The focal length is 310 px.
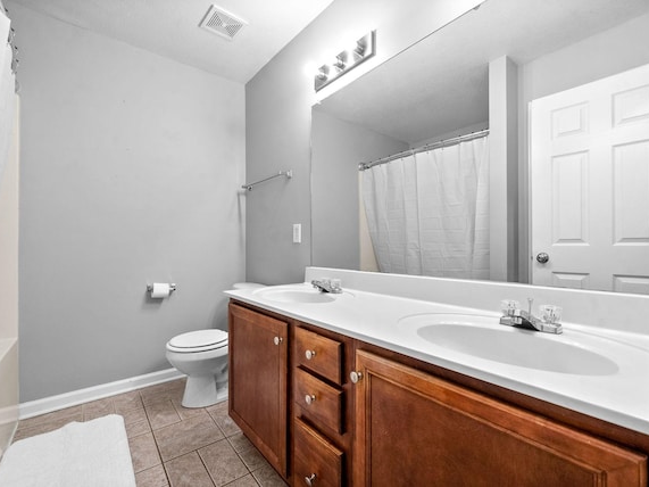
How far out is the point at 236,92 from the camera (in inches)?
102

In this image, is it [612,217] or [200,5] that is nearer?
[612,217]

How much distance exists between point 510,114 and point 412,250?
0.63 meters

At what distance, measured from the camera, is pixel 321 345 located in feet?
3.29

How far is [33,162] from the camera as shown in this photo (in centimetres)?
178

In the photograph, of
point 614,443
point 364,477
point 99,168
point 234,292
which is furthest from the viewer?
point 99,168

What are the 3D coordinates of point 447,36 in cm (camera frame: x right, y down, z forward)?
(49, -84, 126)

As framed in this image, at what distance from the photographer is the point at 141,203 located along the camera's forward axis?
2.15 meters

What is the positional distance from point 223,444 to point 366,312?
3.57ft

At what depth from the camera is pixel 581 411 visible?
503 millimetres

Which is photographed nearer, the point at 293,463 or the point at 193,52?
the point at 293,463

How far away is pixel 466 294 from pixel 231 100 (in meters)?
2.38

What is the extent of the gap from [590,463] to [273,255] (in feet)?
6.59

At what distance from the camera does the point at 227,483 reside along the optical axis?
128 cm

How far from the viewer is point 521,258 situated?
107 centimetres

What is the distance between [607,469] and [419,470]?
1.20 ft

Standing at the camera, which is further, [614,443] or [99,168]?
[99,168]

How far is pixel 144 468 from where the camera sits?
4.44ft

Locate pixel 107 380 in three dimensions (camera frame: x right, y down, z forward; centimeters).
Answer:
(-146, 92, 202)

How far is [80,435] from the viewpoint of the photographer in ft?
5.11

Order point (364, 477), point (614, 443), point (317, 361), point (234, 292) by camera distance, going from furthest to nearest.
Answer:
point (234, 292) → point (317, 361) → point (364, 477) → point (614, 443)

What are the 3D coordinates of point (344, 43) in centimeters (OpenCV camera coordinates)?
(11, -112, 173)

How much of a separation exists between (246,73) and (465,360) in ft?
8.56
